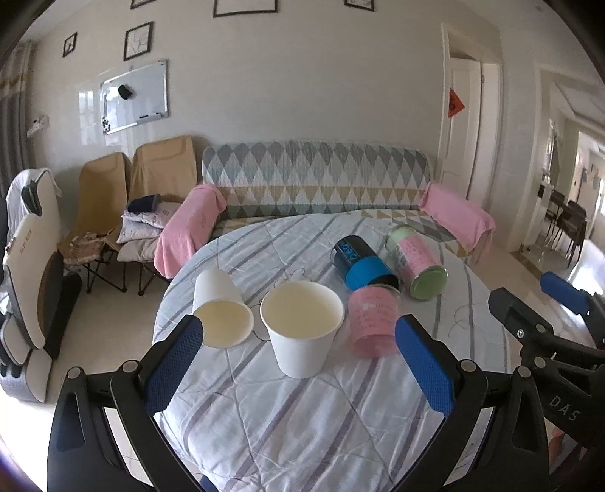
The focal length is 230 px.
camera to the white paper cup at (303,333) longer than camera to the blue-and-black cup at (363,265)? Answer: No
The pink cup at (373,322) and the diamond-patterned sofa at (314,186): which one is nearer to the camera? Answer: The pink cup
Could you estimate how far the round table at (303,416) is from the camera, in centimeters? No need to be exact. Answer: 18 cm
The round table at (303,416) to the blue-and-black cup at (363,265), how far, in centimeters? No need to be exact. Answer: 20 cm
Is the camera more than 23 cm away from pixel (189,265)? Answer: Yes
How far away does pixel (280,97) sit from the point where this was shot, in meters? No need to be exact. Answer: 1.24 m
